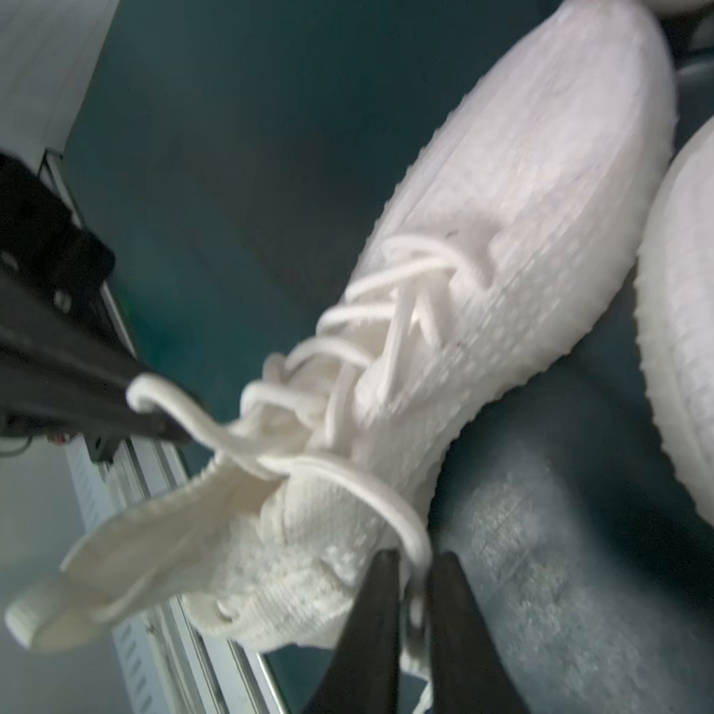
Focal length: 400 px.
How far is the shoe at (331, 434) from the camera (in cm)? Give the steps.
Real size ≈ 20.3 cm
Opposite edges: (127, 615), (672, 133)
Size in pixels = √((672 − 127)² + (615 − 133)²) = 728 px
Depth = focal length × real size ÷ size in pixels = 400 × 20.3 ÷ 728 = 11.2 cm
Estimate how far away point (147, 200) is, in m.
0.351
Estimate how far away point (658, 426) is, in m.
0.123
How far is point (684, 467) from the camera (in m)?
0.110
